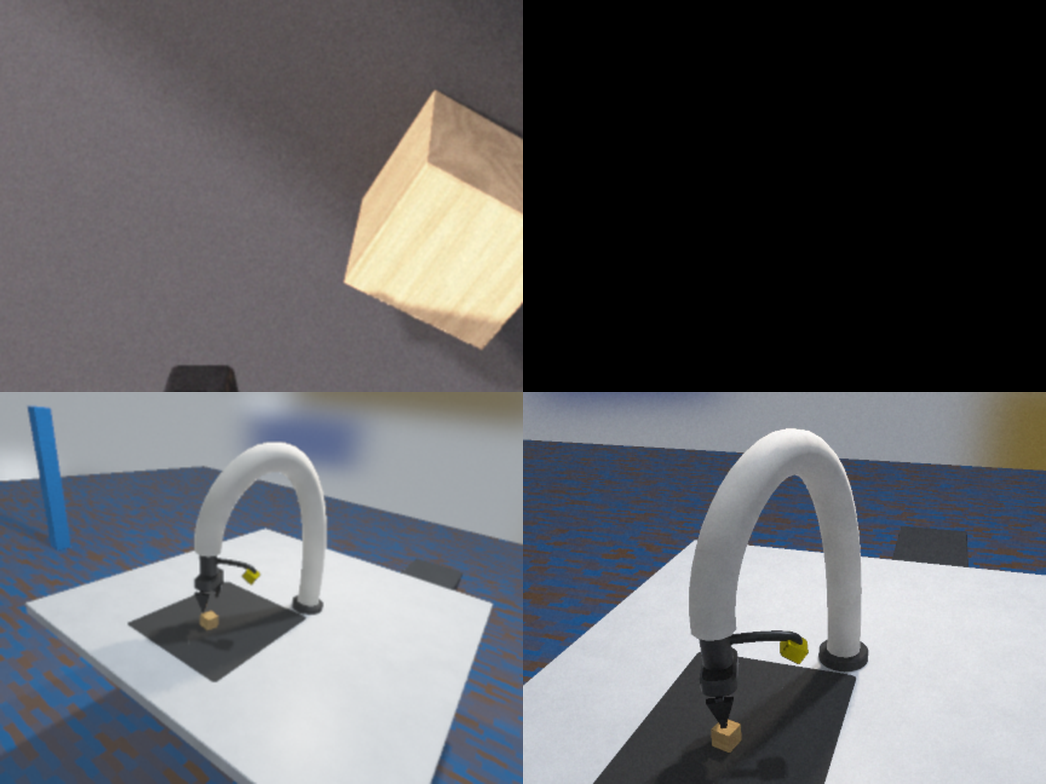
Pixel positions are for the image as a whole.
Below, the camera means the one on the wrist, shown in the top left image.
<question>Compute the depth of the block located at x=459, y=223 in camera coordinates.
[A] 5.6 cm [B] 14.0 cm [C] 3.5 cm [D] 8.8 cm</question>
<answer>[B]</answer>
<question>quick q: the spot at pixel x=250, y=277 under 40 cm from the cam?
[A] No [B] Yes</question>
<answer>[B]</answer>
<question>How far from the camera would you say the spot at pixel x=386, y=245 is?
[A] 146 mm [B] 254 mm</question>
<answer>[A]</answer>
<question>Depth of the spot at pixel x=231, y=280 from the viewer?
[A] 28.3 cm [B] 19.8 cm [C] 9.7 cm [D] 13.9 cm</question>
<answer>[B]</answer>
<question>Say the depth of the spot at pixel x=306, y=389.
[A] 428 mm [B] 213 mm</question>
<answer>[B]</answer>
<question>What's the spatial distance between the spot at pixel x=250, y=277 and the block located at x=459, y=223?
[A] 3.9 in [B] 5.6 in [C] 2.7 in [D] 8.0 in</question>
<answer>[C]</answer>
